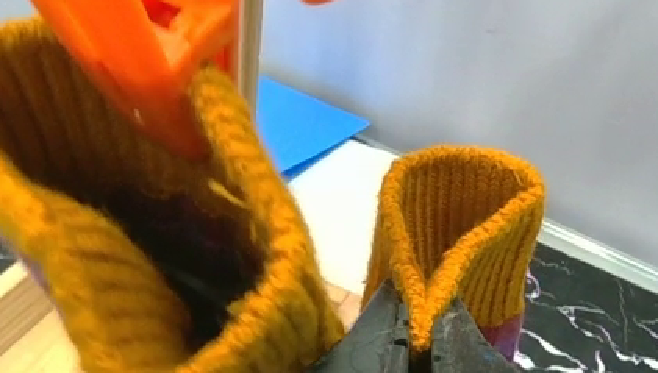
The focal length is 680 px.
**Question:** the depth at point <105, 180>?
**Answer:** 11 centimeters

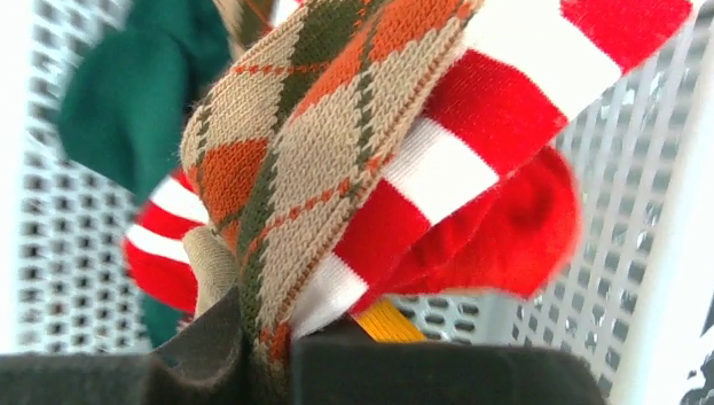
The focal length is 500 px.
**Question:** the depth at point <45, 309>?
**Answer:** 22 centimeters

